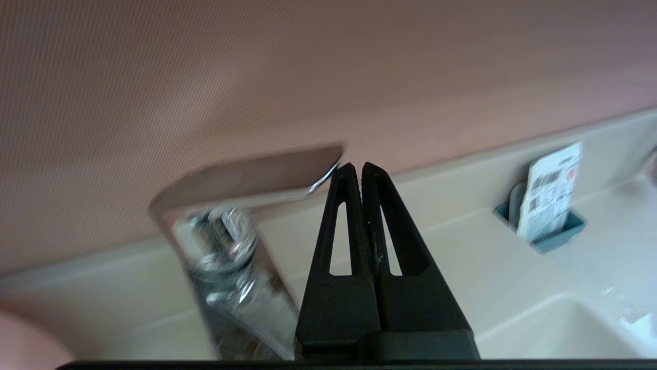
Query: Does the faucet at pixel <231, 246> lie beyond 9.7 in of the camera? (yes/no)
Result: No
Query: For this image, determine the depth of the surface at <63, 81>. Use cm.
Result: 17.9 cm
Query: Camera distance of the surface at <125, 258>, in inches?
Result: 9.6 in
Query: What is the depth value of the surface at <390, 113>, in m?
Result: 0.279 m
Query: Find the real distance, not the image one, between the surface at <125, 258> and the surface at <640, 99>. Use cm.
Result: 58.6 cm
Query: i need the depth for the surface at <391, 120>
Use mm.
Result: 284 mm
